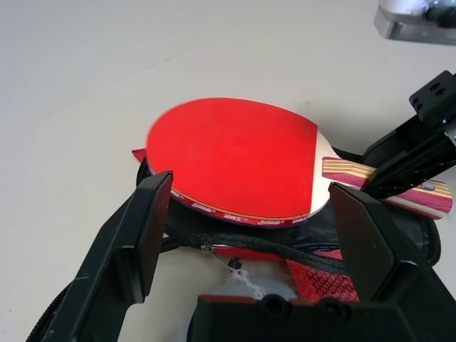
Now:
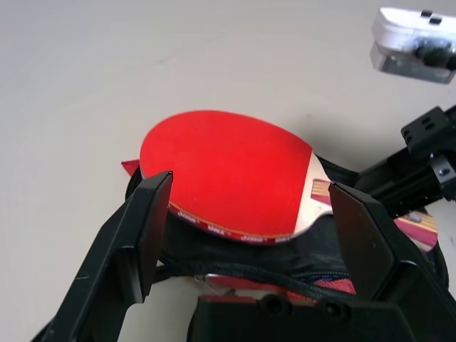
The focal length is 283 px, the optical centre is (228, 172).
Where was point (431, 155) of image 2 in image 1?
[443, 121]
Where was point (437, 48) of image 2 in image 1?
[449, 7]
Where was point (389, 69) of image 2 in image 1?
[397, 36]
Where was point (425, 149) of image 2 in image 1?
[435, 116]
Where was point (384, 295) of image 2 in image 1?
on the gripper
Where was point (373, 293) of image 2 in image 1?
on the gripper
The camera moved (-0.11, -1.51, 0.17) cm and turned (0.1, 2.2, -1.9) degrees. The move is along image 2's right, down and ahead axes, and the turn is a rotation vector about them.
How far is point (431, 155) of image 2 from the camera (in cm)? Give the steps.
In image 1: (443, 121)
Lens distortion: small
Without the rotation = (443, 121) rotated by (-0.1, -2.2, 1.9) degrees = (428, 130)
Shift in y = 130 − 155 = -25 px
Pixels from centre = 130 − 172 = -42 px
Depth = (focal length × move down − pixels from centre × move ahead) ÷ shift = (283 × (-1.51) − (-42) × 0.17) ÷ (-25) = (-427.33 − (-7.14)) ÷ (-25) = -420.19 ÷ (-25) = 16.8 cm
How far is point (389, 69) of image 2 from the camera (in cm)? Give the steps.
In image 1: (397, 36)
Lens distortion: small
Without the rotation = (397, 36) rotated by (-0.1, -2.2, 1.9) degrees = (387, 45)
Shift in y = 45 − 69 = -24 px
Pixels from centre = 45 − 172 = -127 px
Depth = (focal length × move down − pixels from centre × move ahead) ÷ shift = (283 × (-1.51) − (-127) × 0.17) ÷ (-24) = (-427.33 − (-21.59)) ÷ (-24) = -405.74 ÷ (-24) = 16.9 cm
